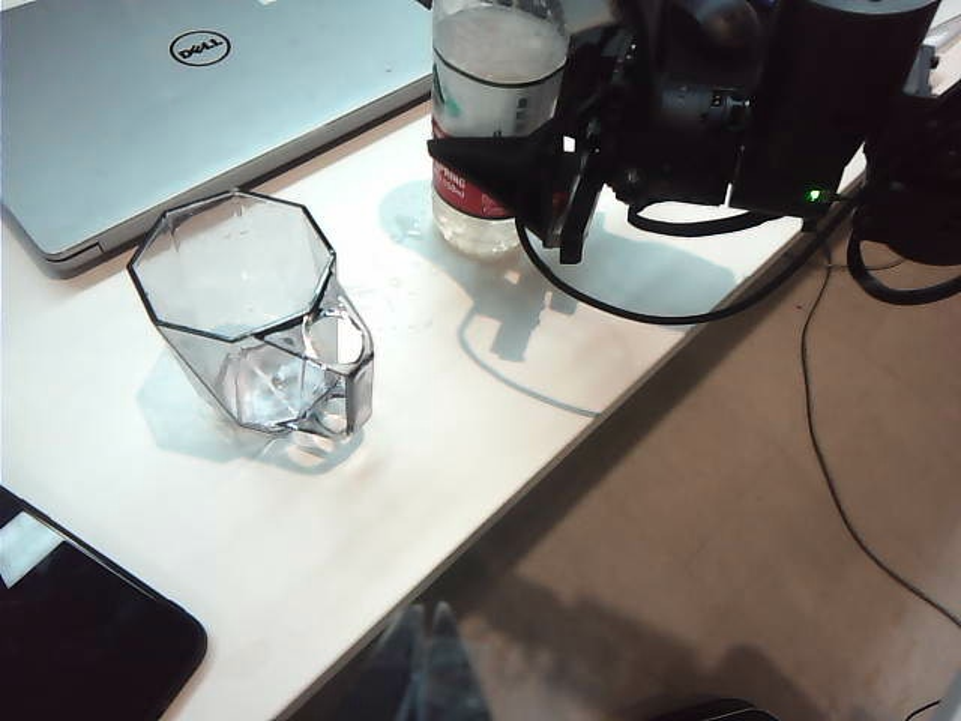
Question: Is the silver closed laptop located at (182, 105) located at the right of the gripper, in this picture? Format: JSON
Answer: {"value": false}

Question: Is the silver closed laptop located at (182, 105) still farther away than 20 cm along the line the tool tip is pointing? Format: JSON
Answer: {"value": true}

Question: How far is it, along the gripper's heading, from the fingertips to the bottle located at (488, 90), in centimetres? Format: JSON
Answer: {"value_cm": 29.4}

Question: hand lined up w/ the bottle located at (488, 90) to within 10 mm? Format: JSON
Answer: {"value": false}

